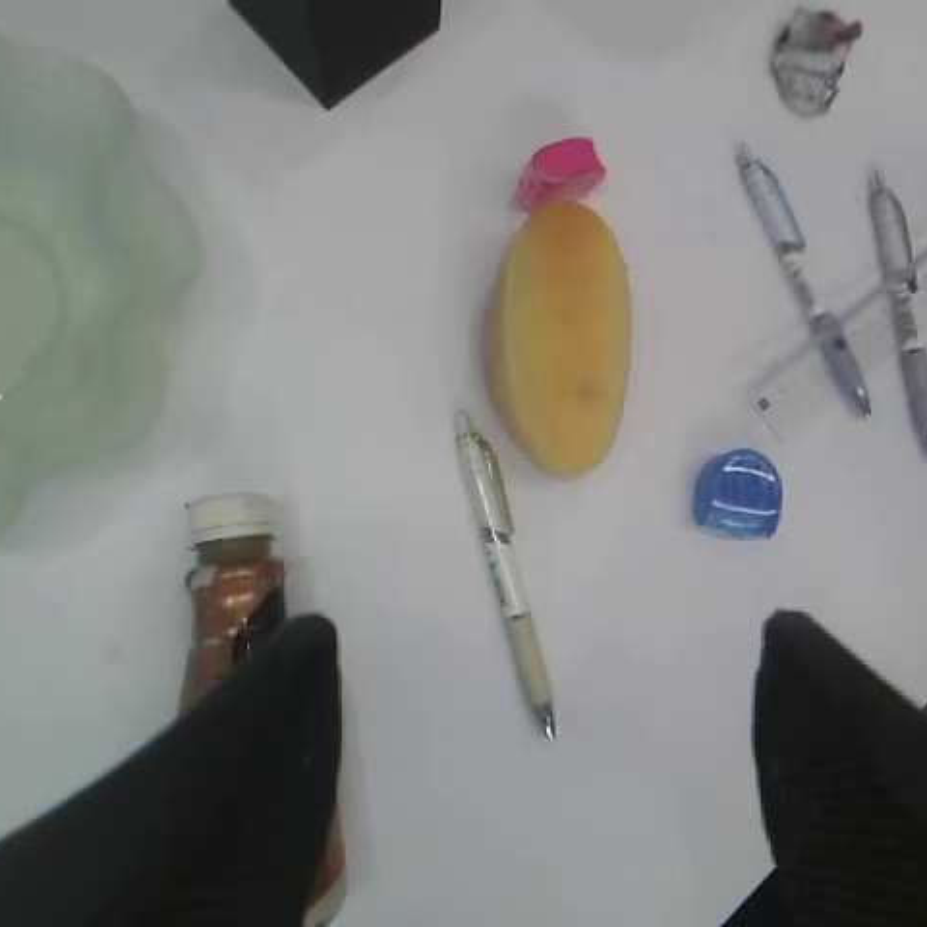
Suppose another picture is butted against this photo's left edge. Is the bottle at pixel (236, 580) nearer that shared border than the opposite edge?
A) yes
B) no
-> A
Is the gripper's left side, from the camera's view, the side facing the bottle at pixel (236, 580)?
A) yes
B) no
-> A
